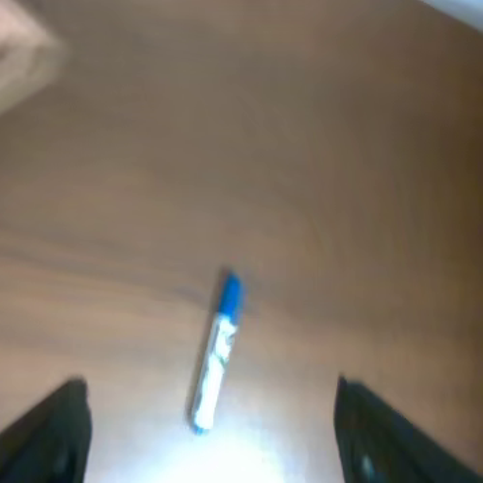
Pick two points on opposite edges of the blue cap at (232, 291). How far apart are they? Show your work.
Real size ~ 3.8 cm
Endpoints: (227, 316), (236, 275)
Apparent size = sqrt((236 - 227)**2 + (316 - 275)**2) = 42 px
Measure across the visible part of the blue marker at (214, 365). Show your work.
Real size ~ 13.9 cm
Endpoints: (197, 432), (237, 277)
Apparent size = sqrt((237 - 197)**2 + (432 - 277)**2) = 160 px
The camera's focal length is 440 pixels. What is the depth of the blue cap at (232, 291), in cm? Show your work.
Distance from the camera = focal length * real size / apparent size = 440 * 3.8 / 42 = 39.8 cm
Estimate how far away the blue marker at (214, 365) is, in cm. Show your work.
Distance from the camera = focal length * real size / apparent size = 440 * 13.9 / 160 = 38.2 cm
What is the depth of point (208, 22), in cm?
42.7
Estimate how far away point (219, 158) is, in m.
0.42
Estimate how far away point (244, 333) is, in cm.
41.0
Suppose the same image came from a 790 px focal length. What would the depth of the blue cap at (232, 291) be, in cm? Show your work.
Distance from the camera = focal length * real size / apparent size = 790 * 3.8 / 42 = 71.5 cm
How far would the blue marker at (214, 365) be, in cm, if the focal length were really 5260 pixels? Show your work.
Distance from the camera = focal length * real size / apparent size = 5260 * 13.9 / 160 = 457.0 cm
